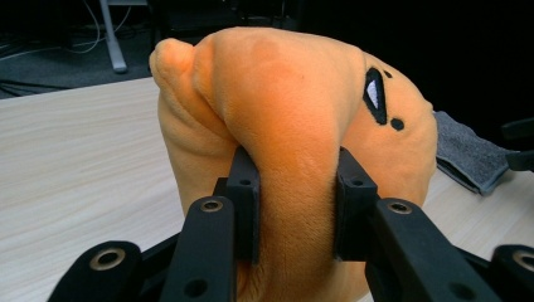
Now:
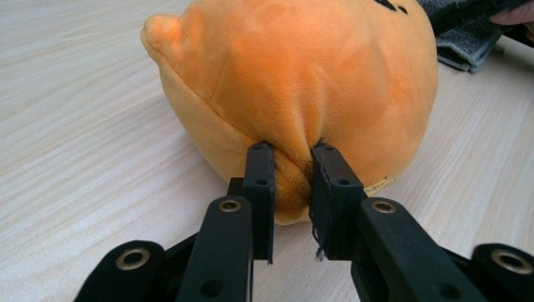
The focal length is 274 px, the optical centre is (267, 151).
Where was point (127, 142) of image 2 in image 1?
hidden
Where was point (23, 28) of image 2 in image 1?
hidden
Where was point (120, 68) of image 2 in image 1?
hidden
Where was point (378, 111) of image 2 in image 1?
hidden
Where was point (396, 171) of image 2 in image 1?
hidden
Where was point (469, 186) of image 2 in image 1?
hidden
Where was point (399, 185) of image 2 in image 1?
hidden
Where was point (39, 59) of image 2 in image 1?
hidden
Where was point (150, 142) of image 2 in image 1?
hidden
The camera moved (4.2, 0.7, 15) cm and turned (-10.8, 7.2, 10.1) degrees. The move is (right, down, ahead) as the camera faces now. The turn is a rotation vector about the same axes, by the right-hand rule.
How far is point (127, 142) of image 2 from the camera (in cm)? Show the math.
Match in image 1: hidden, so can't triangulate
Depth ≈ 17.3 cm
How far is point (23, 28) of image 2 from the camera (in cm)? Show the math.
Match in image 1: hidden, so can't triangulate
Depth ≈ 22.8 cm
